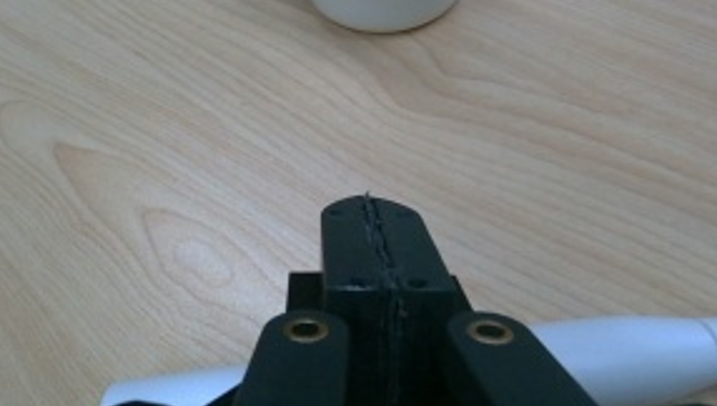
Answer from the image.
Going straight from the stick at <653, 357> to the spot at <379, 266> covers 89 millimetres.
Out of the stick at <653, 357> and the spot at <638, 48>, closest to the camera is the stick at <653, 357>.
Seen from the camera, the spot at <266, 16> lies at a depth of 249 millimetres.
